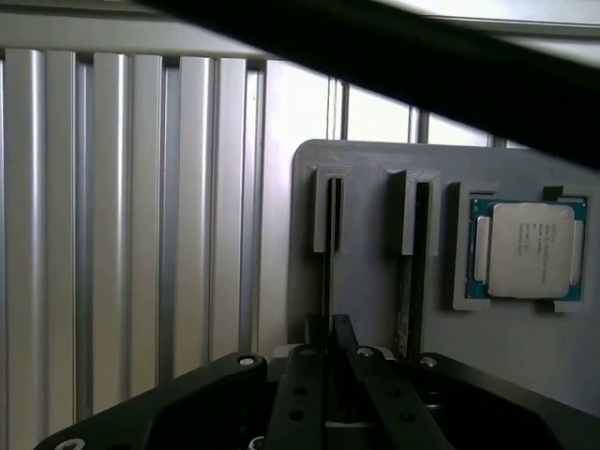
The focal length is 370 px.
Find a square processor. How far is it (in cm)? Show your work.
Pixel: (526, 248)
Edges: (470, 248), (581, 252)
Apparent span = sqrt((581 - 470)**2 + (252 - 248)**2) = 111 px
Real span ~ 5.1 cm
Depth = focal length * real span / apparent span = 370 * 5.1 / 111 = 17.0 cm
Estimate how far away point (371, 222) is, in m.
0.17
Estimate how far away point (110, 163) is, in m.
0.17
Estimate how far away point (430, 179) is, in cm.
14.8
